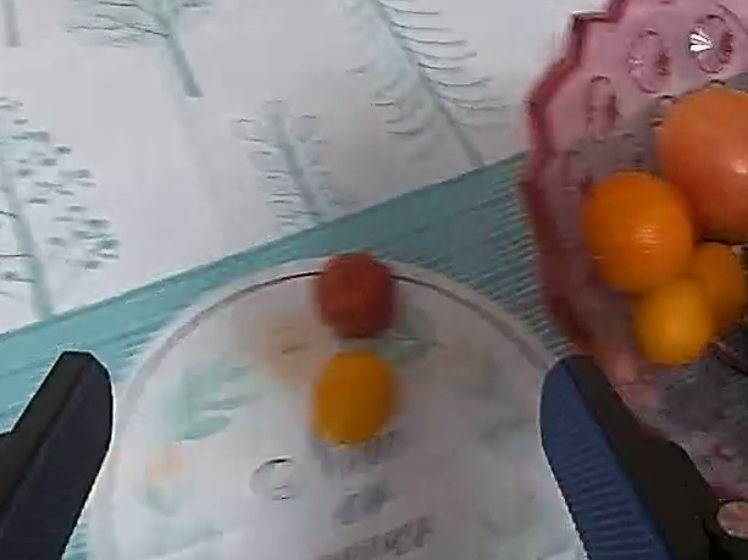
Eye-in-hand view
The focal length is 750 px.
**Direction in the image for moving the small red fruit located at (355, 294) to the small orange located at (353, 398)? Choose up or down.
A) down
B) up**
A)

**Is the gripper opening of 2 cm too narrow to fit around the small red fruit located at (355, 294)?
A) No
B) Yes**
B)

